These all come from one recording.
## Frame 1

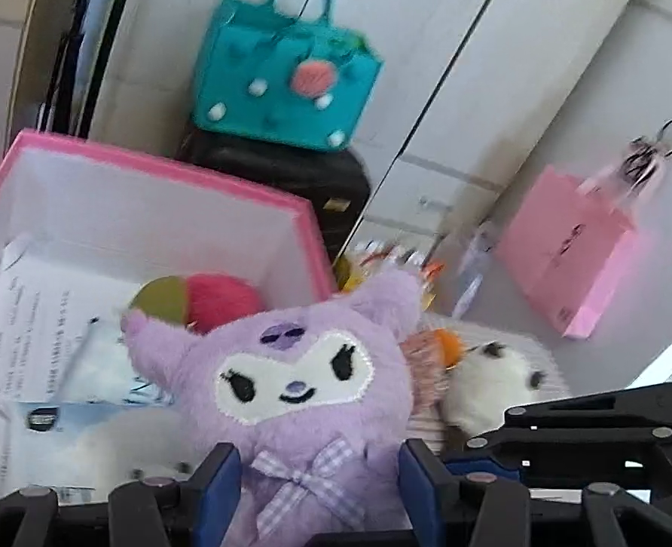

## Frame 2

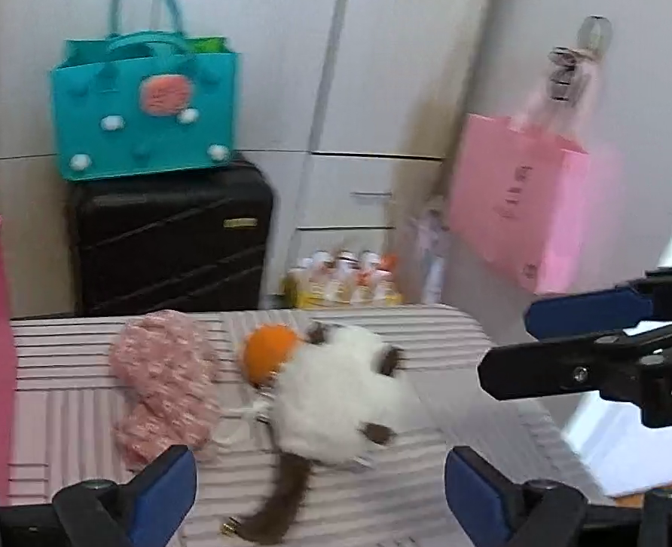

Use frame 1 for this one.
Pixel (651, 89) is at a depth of 42.1 in.
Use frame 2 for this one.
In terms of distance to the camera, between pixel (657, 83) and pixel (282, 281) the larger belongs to pixel (282, 281).
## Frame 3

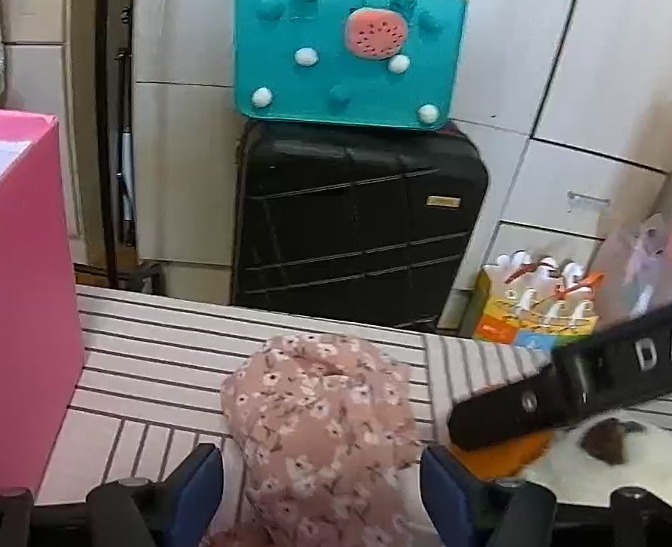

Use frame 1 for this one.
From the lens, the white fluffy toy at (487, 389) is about 17.0 in away.
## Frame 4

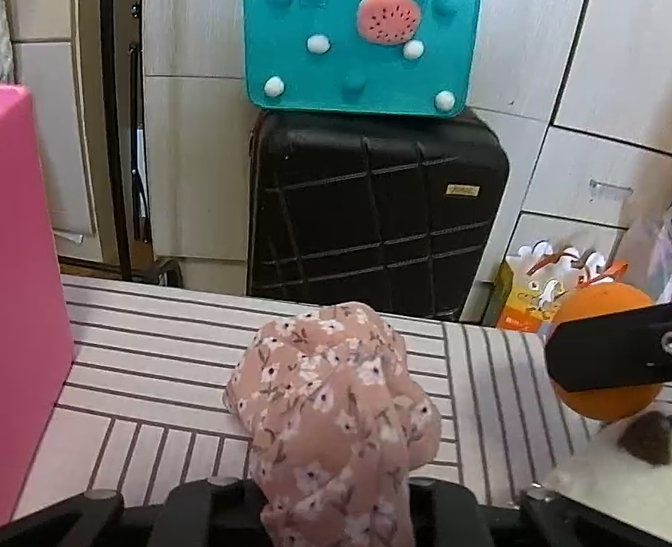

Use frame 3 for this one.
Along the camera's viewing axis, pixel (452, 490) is 4.4 in out.
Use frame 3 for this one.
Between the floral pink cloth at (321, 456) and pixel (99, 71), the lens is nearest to the floral pink cloth at (321, 456).
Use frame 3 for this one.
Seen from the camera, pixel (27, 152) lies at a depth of 5.5 in.
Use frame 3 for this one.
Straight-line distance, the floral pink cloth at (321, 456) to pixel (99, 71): 26.1 in.
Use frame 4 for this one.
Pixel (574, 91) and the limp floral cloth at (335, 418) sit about 37.9 in from each other.
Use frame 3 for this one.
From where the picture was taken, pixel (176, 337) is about 9.5 in away.
